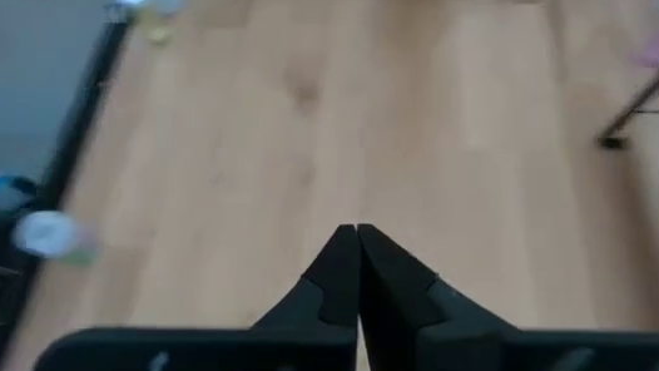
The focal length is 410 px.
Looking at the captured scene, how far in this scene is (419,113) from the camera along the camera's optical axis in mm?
401

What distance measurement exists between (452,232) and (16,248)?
384mm

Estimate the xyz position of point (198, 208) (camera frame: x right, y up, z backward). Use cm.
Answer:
(-12.2, -2.1, -37.3)

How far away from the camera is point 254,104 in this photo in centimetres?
41.2

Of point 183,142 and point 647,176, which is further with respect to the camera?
point 183,142

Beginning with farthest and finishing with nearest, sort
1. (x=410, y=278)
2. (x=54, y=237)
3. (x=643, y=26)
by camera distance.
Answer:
(x=643, y=26) > (x=54, y=237) > (x=410, y=278)

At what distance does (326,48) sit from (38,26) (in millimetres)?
1366

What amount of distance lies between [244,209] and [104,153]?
0.534 ft

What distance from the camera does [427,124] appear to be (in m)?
0.40

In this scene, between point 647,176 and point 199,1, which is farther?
point 199,1

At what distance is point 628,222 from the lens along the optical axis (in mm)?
353

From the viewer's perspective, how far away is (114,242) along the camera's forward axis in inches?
14.34

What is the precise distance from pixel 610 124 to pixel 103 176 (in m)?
0.49

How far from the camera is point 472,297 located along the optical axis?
33.6 centimetres

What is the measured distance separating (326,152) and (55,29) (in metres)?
1.37

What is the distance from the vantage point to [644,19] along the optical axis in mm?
434

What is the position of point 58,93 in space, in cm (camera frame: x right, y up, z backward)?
(-85.0, 28.8, -121.3)

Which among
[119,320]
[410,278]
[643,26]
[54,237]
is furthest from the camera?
[643,26]

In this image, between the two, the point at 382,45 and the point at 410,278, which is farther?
the point at 382,45

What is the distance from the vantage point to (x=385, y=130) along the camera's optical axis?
39.5 centimetres

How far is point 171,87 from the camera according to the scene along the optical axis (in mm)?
426

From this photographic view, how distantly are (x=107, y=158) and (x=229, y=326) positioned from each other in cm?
21.2

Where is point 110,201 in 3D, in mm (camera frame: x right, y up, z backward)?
(-210, -15, -380)
